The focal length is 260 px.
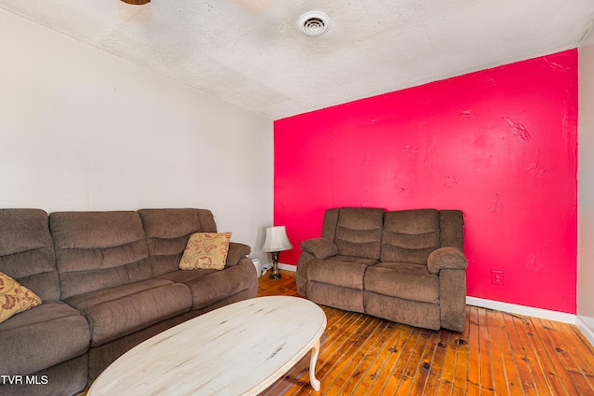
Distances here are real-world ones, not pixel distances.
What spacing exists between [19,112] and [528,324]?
443 centimetres

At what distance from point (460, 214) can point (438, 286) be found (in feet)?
2.90

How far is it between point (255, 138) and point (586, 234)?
3692 millimetres

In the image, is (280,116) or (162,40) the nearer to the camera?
(162,40)

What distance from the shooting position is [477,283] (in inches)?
103

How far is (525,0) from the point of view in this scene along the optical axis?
67.4 inches

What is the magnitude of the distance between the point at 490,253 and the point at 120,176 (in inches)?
146

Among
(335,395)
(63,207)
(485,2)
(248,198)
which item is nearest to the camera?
(335,395)

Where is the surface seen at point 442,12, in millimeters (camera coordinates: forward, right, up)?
(1815, 1031, 1313)

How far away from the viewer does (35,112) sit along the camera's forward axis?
1.97m

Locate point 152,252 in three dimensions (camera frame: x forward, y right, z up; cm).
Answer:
(234, -131, -50)

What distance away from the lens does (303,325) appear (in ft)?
4.60

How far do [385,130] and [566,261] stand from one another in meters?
2.12

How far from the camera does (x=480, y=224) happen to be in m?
2.63

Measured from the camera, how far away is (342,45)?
220 centimetres

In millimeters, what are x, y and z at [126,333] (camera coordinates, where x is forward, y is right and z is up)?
(1604, -1063, -850)

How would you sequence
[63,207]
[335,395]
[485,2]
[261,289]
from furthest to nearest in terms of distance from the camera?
1. [261,289]
2. [63,207]
3. [485,2]
4. [335,395]

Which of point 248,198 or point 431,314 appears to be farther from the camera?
point 248,198

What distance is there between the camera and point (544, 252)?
235 centimetres

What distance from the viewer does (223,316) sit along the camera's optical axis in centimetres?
151

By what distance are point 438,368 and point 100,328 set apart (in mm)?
2078

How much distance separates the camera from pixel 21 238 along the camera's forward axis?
169cm
